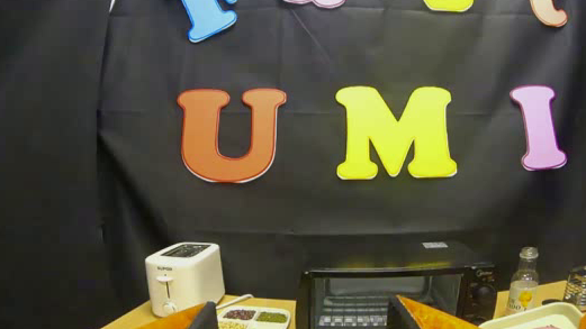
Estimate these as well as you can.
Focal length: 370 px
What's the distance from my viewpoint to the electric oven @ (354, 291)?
Depth: 766 millimeters.
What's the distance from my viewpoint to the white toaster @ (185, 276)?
Depth: 700 millimeters.
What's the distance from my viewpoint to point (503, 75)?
Depth: 998 millimeters.
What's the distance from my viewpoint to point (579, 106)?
Depth: 931 millimeters.
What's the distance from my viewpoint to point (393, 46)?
Depth: 1036 millimeters.
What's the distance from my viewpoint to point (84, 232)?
Depth: 931 millimeters.
